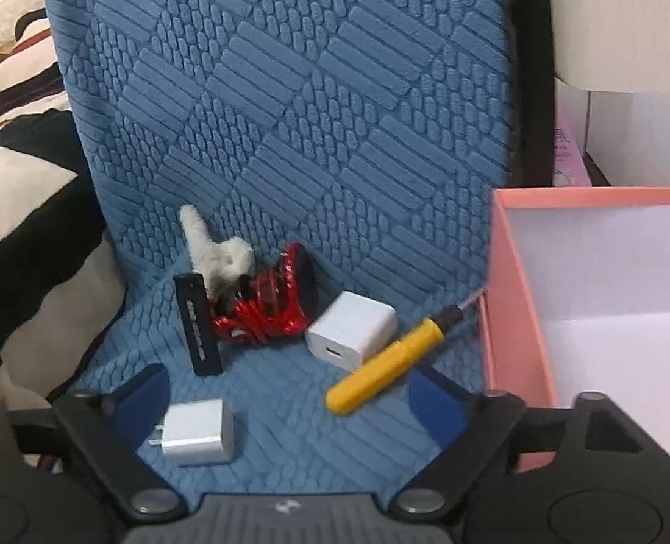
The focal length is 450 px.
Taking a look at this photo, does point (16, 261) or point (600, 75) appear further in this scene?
point (16, 261)

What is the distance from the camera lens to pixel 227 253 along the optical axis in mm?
373

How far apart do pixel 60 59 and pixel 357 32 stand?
0.252 meters

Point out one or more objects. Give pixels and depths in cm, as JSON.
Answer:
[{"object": "open pink box", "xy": [514, 275], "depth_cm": 22.5}, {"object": "white fluffy clip", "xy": [216, 250], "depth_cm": 36.8}, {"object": "red toy car", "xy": [267, 303], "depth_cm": 33.9}, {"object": "yellow screwdriver", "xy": [395, 361], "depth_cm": 30.6}, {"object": "black stick", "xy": [199, 333], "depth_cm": 33.6}, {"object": "white plug charger", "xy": [199, 432], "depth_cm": 27.1}]

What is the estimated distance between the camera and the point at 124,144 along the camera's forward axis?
0.351m

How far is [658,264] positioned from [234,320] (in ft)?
1.116

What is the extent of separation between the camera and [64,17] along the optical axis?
0.918 ft

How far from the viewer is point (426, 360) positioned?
32.5 centimetres

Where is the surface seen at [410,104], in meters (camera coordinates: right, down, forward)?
(0.052, -0.110, 0.282)

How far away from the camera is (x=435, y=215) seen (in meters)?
0.320

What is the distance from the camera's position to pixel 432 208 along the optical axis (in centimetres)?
31.9

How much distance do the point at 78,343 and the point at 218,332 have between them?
0.487 ft

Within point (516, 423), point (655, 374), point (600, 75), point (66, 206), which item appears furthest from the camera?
point (66, 206)

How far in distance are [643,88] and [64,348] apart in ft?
1.669

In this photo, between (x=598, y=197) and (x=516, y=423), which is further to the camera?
(x=598, y=197)

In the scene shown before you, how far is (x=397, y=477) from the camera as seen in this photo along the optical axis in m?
0.259

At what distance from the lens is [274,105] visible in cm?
30.6

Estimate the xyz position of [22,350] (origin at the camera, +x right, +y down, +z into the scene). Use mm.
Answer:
(-254, 67, 302)
